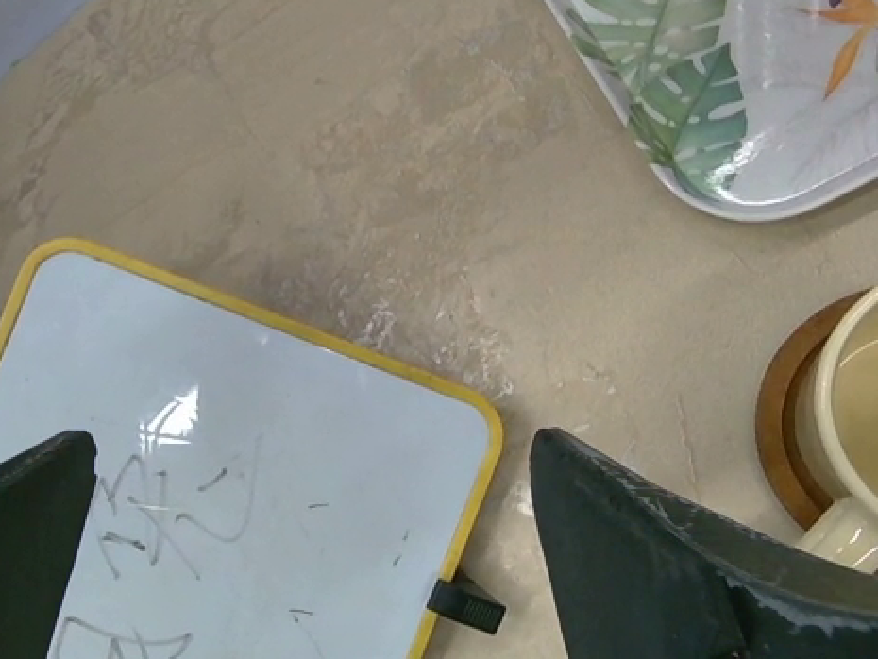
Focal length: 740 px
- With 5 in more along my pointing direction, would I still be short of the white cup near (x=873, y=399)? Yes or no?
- no
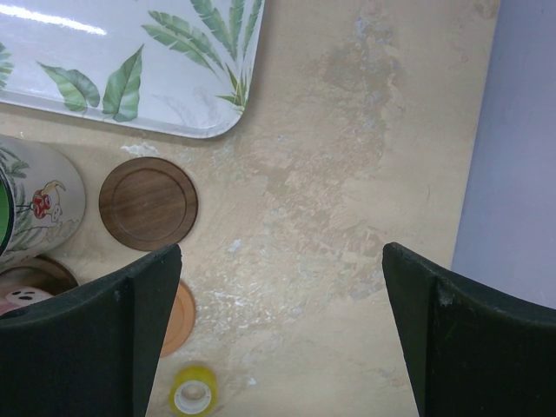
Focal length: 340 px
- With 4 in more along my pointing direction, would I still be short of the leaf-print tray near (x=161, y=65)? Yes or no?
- yes
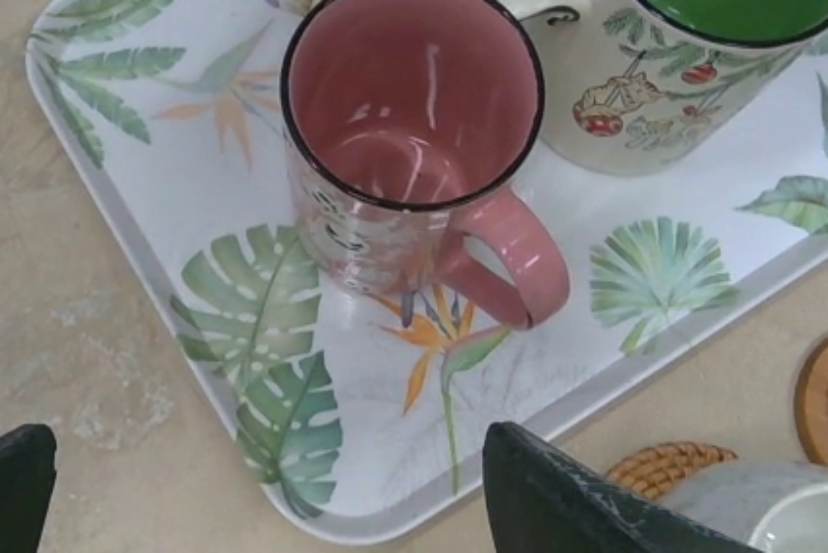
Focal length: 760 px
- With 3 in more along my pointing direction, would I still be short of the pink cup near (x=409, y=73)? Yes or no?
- yes
